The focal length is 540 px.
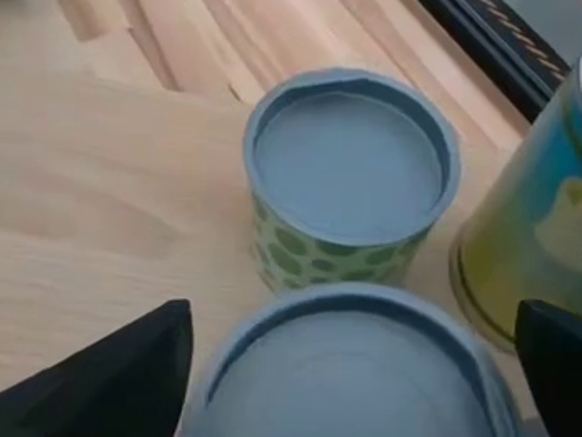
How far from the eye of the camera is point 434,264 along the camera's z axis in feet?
0.70

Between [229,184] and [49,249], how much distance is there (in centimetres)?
7.2

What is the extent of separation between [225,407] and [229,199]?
0.13 metres

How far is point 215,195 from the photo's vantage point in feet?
0.72

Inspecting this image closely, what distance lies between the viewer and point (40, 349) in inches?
7.36

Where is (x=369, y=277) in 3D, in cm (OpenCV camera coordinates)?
(2.5, 1.9, 16.7)

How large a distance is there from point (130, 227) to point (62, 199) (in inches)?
1.19

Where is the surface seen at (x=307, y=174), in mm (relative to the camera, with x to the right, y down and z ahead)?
(5, -14, 167)

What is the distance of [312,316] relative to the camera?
0.342ft

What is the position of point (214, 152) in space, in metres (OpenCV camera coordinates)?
(-0.032, -0.028, 0.229)

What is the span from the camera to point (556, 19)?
177.6cm

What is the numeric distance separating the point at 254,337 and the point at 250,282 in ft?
0.34

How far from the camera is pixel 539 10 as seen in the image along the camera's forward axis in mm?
1798

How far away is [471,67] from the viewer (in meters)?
0.47

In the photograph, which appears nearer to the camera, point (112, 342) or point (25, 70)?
point (112, 342)

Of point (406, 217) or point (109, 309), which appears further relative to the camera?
point (109, 309)

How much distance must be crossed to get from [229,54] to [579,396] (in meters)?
0.42

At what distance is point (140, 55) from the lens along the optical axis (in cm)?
45.2

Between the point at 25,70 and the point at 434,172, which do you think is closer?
the point at 434,172

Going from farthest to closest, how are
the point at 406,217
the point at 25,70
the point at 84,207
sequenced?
the point at 25,70, the point at 84,207, the point at 406,217

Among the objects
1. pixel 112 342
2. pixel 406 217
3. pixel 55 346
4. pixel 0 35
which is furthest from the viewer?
pixel 0 35

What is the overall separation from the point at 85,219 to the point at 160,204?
0.03 metres

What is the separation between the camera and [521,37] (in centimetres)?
171.7
